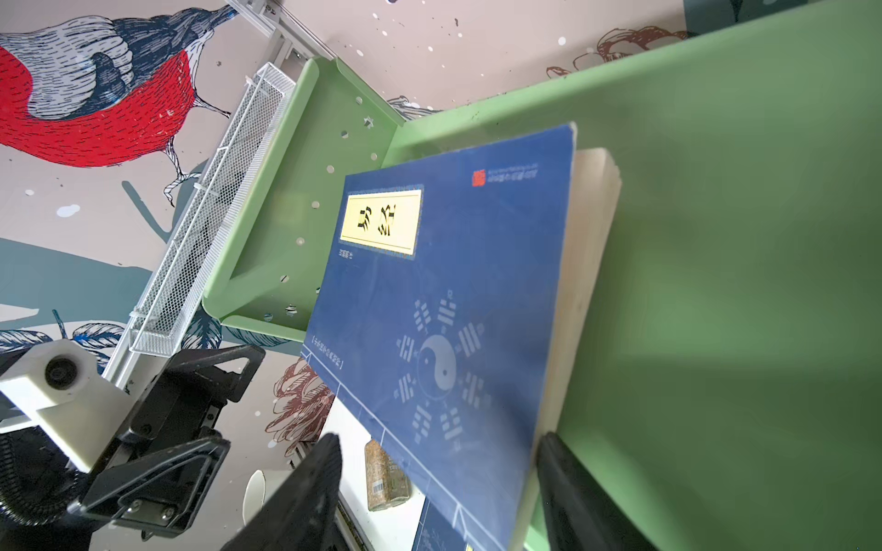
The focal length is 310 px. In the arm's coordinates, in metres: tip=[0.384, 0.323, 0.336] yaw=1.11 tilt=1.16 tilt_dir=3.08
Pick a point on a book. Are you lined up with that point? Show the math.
Book: at (448, 318)
Going straight down, the gripper lands at: (474, 449)
Offset right in the image ≈ -0.004 m
Offset up in the image ≈ 0.045 m
Image right, in the arm's axes = (cos(yaw), sin(yaw)) = (cos(1.11), sin(1.11)) = (0.445, 0.896)
Image up, in the arm's axes = (-sin(yaw), cos(yaw)) = (-0.896, 0.445)
Move = offset right · image right + offset up · image up = -0.004 · (0.445, 0.896) + 0.045 · (-0.896, 0.445) = (-0.042, 0.016) m
New position = tip + move = (0.384, 0.323) + (-0.042, 0.016) = (0.342, 0.339) m
Distance to move = √((-0.042)² + 0.016²) = 0.045 m
Lined up (within 0.02 m)? 0.045 ≥ 0.02, so no
